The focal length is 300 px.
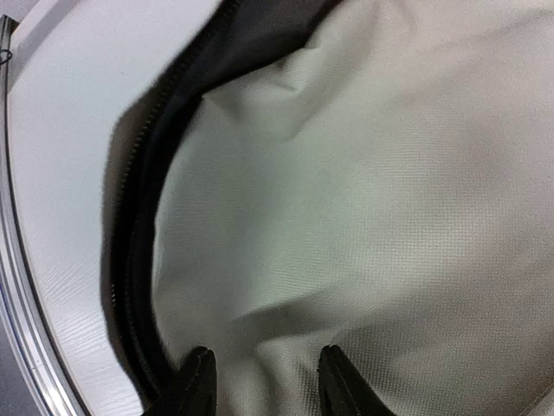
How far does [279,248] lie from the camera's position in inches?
7.26

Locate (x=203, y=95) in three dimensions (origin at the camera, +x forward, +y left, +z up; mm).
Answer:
(208, 50, 84)

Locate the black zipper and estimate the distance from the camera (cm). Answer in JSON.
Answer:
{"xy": [134, 199], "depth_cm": 21.6}

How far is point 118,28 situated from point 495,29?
1.139ft

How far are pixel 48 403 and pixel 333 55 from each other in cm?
44.9

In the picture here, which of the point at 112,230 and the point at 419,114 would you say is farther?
the point at 112,230

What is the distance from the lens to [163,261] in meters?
0.20

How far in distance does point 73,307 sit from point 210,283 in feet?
0.52

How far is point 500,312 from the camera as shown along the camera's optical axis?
0.449 feet

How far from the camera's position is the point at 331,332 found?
165 mm

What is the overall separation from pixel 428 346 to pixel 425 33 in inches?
8.16

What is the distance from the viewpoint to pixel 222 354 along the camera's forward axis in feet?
0.61

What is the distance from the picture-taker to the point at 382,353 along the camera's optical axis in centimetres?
15.3

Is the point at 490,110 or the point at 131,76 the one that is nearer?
the point at 490,110

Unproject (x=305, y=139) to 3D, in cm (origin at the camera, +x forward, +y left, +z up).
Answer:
(18.7, -2.2, 4.4)

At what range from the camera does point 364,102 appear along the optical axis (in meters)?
0.18

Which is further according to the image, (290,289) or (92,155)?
(92,155)

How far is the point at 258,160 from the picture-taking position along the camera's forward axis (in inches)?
7.62
